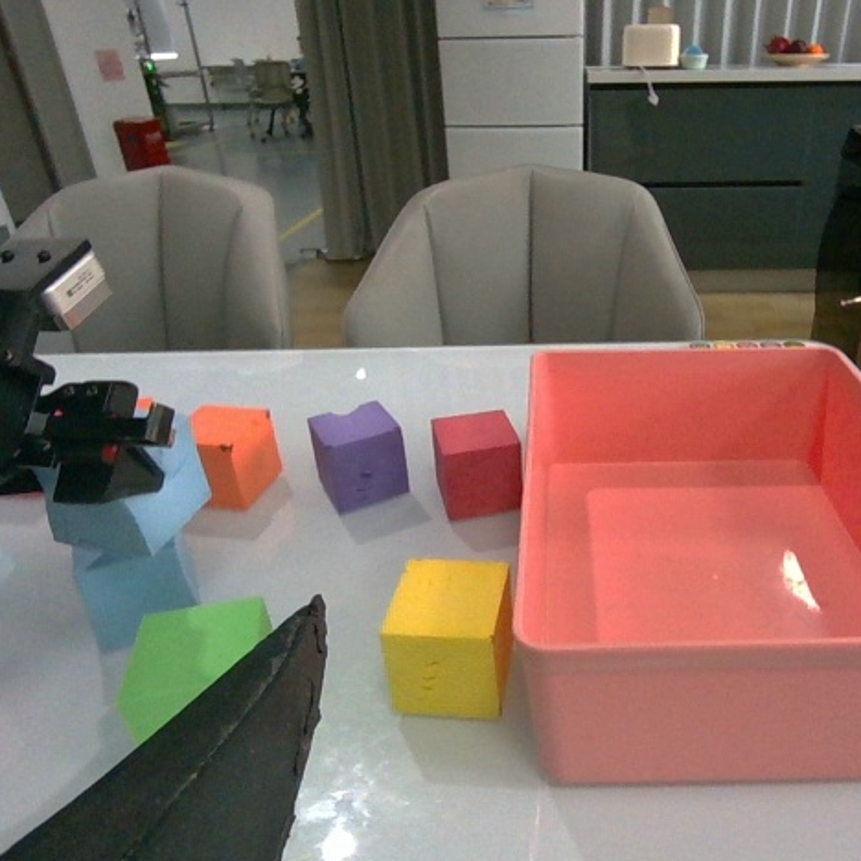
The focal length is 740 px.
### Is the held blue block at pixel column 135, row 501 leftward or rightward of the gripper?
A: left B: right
A

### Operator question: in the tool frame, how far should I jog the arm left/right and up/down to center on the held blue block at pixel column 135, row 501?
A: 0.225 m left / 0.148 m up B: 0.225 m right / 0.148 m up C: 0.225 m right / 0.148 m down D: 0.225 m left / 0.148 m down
D

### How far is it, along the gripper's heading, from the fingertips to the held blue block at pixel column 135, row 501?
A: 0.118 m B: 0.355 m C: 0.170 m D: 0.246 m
D

